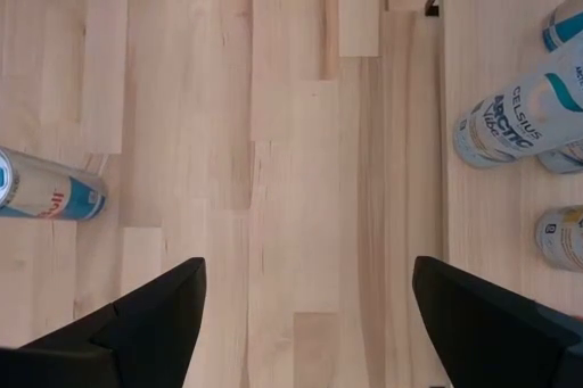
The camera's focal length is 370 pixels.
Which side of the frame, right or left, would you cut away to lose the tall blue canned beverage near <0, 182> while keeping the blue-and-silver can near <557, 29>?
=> left
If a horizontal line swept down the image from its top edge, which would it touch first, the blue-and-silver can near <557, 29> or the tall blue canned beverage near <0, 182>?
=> the blue-and-silver can
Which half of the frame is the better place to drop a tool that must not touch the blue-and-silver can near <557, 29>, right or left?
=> left
